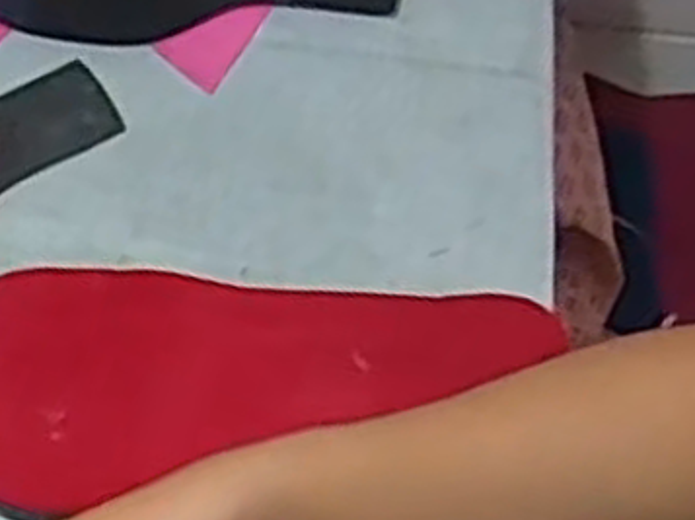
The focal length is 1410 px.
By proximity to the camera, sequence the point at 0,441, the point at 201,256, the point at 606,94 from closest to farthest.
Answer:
the point at 0,441, the point at 201,256, the point at 606,94

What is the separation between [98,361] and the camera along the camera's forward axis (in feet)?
1.842

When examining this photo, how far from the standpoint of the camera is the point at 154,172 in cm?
67.2

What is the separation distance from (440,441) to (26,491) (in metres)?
0.211

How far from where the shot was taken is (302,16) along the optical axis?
72.1 cm

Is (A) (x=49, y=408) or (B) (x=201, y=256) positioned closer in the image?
(A) (x=49, y=408)

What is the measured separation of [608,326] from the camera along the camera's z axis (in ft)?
4.653

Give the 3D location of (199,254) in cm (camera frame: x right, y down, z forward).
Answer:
(-7.0, -0.3, 65.9)

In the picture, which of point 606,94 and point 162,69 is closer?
point 162,69

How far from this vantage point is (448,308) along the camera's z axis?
24.18 inches

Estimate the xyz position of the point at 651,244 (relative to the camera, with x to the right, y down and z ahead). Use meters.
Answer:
(0.328, -0.017, 1.542)

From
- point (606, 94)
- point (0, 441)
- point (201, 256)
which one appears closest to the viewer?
point (0, 441)

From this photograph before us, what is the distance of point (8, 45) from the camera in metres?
0.701

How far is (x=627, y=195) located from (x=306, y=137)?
923mm

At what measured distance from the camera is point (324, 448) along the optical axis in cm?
41.3

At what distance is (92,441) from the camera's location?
1.842 ft

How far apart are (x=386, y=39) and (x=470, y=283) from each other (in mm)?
143

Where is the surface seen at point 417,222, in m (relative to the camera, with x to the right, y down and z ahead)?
(0.033, -0.018, 0.673)

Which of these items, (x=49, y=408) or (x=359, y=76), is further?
(x=359, y=76)

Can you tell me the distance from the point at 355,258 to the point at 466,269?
2.08 inches

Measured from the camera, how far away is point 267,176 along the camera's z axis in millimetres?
680

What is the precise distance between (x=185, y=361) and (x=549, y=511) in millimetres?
188

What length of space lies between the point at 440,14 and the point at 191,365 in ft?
0.865
